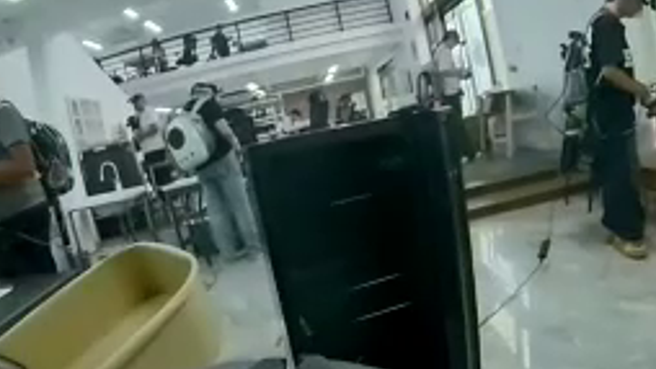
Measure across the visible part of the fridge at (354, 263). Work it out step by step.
Physical span ≈ 43.1 cm
Edges: (274, 277), (467, 245)
Apparent span = sqrt((467 - 274)^2 + (277 - 245)^2) = 196 px
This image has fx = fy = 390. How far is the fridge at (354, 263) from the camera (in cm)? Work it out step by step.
Distance from the camera = focal length * physical span / apparent span = 390 * 43.1 / 196 = 85.8 cm
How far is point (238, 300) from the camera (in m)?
2.525
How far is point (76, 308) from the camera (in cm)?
23.4
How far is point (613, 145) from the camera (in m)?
1.823
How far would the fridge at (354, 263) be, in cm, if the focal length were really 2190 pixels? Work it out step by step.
Distance from the camera = focal length * physical span / apparent span = 2190 * 43.1 / 196 = 481.6 cm
